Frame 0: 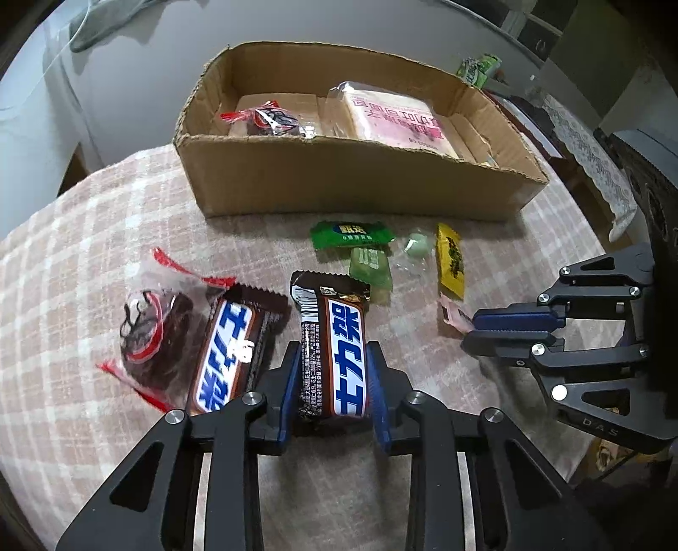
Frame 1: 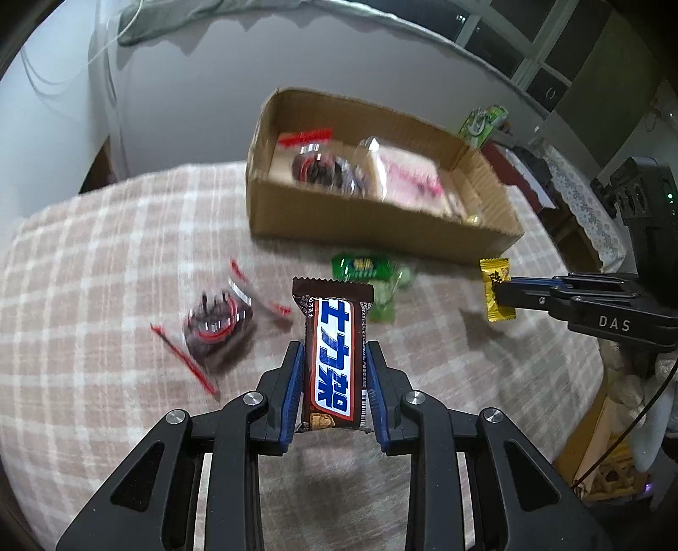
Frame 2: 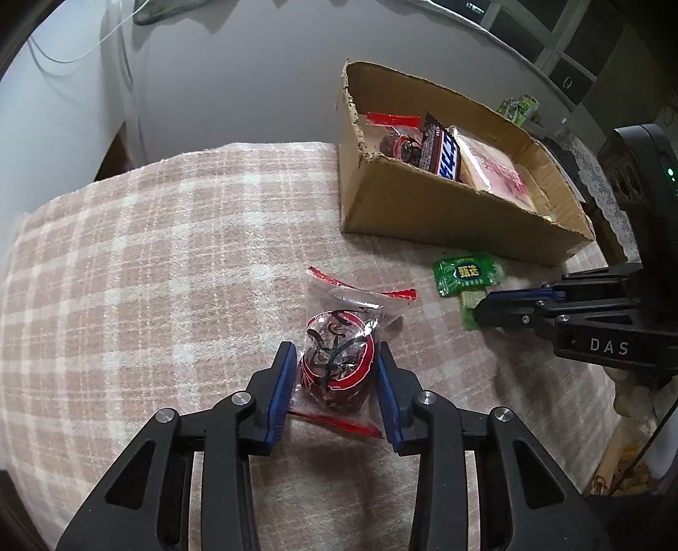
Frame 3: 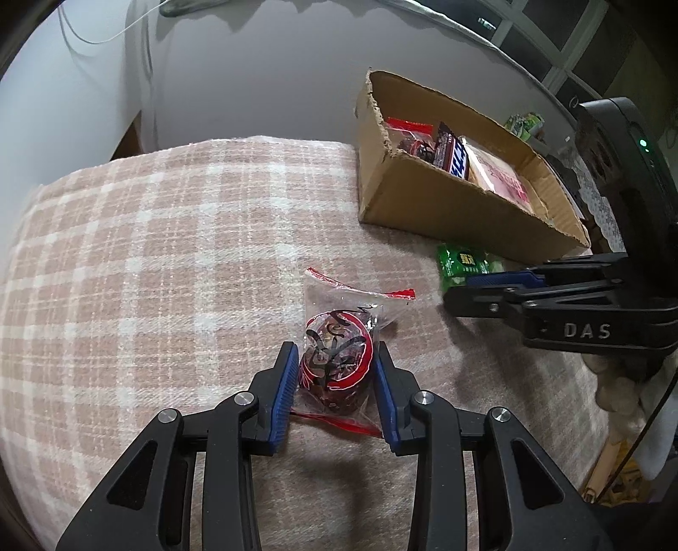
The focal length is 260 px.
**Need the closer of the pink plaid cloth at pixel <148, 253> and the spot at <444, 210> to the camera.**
The pink plaid cloth at pixel <148, 253> is the nearer one.

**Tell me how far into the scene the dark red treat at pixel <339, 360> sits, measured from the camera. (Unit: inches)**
Roughly 3.8in from the viewpoint.

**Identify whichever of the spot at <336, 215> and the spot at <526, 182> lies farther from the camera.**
My answer is the spot at <526, 182>.

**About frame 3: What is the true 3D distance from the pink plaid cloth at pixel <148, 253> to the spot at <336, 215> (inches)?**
Straight line: 5.0in.

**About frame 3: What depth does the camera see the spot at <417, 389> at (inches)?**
It's about 3.2in away.

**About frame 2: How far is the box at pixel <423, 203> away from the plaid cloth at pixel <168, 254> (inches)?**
My estimate is 5.9in.

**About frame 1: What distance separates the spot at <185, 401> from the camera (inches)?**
The spot at <185, 401> sits about 5.1in away.

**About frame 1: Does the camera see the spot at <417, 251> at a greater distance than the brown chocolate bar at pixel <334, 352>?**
Yes

